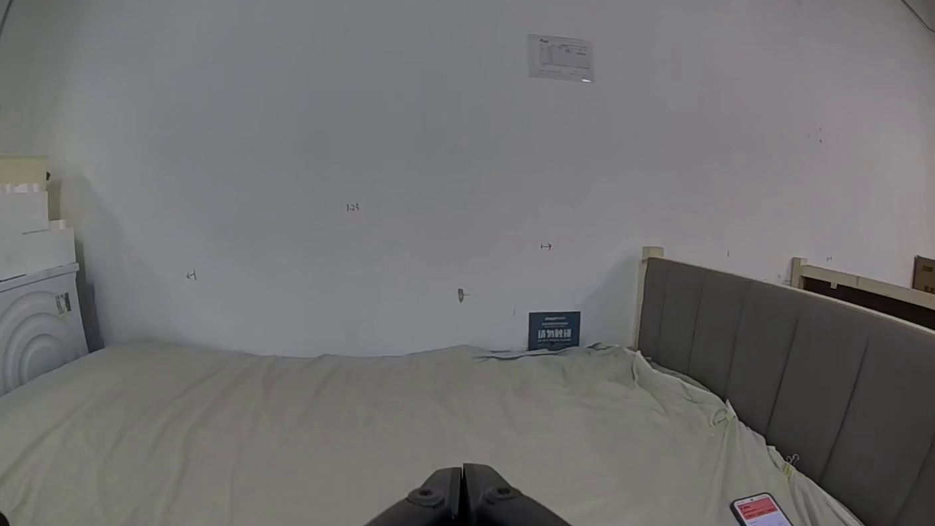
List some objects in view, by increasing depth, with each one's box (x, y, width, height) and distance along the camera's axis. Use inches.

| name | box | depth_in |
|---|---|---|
| white paper notice | [528, 35, 65, 48] | 41.0 |
| black rectangular object | [528, 311, 52, 40] | 48.5 |

